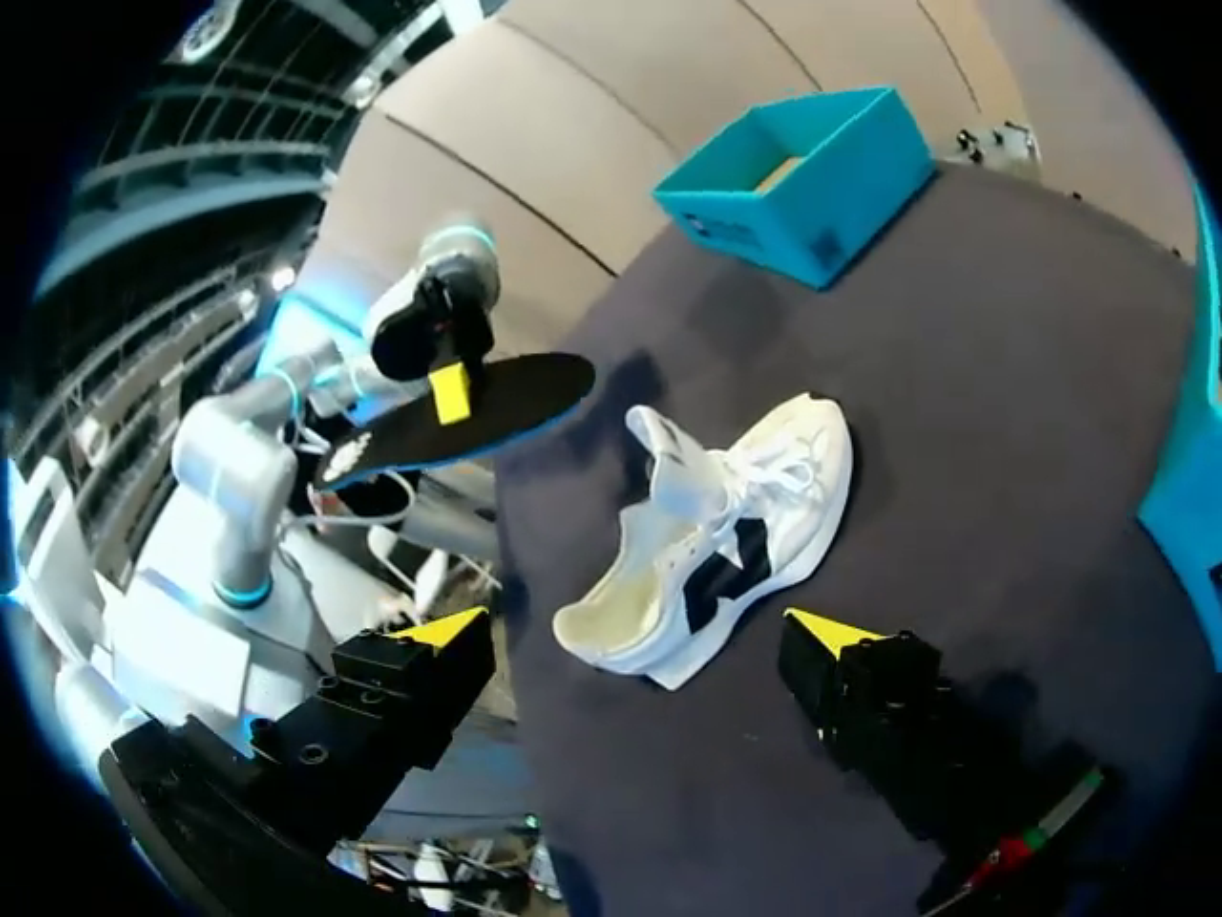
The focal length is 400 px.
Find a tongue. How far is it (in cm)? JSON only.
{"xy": [690, 478], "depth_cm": 23.6}
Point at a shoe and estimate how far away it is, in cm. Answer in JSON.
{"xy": [736, 524], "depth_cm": 27.2}
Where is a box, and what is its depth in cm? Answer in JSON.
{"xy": [799, 182], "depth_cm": 31.5}
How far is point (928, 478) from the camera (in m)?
0.249
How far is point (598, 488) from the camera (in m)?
0.547
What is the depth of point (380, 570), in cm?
259.5
